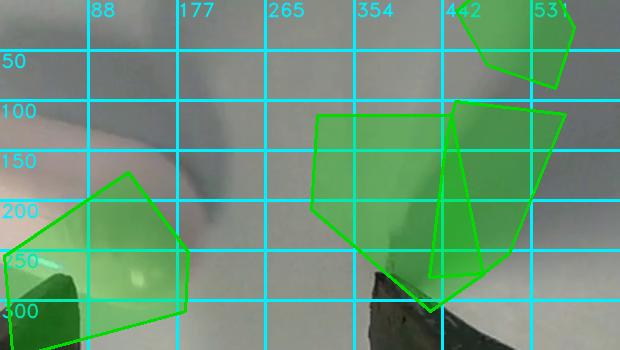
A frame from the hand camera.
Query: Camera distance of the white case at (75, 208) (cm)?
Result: In this image, the depth of the white case at (75, 208) is roughly 14.3 cm.
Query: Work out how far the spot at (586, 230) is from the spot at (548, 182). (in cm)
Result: Going straight from the spot at (586, 230) to the spot at (548, 182) covers 1.1 cm.
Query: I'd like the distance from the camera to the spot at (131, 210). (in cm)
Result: The z-distance from the camera to the spot at (131, 210) is 14.5 cm.
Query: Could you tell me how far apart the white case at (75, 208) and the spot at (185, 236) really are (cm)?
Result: Taking depth into account, the white case at (75, 208) and the spot at (185, 236) are 2.5 cm apart.
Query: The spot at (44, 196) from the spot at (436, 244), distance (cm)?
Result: The spot at (44, 196) and the spot at (436, 244) are 7.9 cm apart.
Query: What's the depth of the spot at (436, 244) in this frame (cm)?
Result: The spot at (436, 244) is at a depth of 14.4 cm.
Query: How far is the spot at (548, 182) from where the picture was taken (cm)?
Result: The distance between the lens and the spot at (548, 182) is 12.9 cm.
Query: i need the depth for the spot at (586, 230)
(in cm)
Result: In this image, the depth of the spot at (586, 230) is roughly 13.0 cm.
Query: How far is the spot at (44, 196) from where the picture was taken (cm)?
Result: Along the camera's viewing axis, the spot at (44, 196) is 14.5 cm out.
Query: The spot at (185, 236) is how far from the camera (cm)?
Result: Relative to the camera, the spot at (185, 236) sits at a depth of 15.5 cm.
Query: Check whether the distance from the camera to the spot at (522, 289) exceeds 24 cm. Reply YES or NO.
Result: NO
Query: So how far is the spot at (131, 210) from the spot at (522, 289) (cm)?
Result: The real-world distance between the spot at (131, 210) and the spot at (522, 289) is approximately 7.7 cm.
